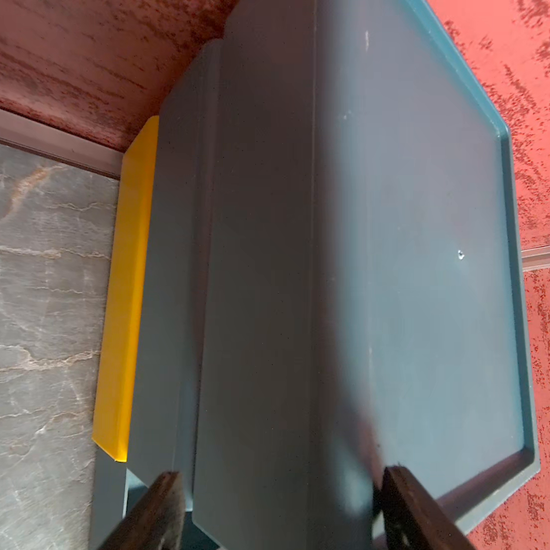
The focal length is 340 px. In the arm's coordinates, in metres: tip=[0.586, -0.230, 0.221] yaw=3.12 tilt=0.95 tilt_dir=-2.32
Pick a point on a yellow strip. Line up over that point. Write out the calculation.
Yellow strip: pixel (129, 251)
Spot straight below the gripper: (265, 478)
Offset right in the image ≈ -0.001 m
Offset up in the image ≈ 0.099 m
Image right, in the arm's axes = (cos(yaw), sin(yaw)) = (cos(3.12), sin(3.12)) = (-1.000, 0.022)
Image up, in the arm's axes = (-sin(yaw), cos(yaw)) = (-0.022, -1.000)
Move = offset right × image right + offset up × image up = -0.001 × (-1.000, 0.022) + 0.099 × (-0.022, -1.000) = (-0.001, -0.099) m
Target = tip + move = (0.586, -0.230) + (-0.001, -0.099) = (0.585, -0.329) m
Distance to move = √((-0.001)² + (-0.099)²) = 0.099 m
Lined up before the move (within 0.02 m)? 0.099 ≥ 0.02, so no
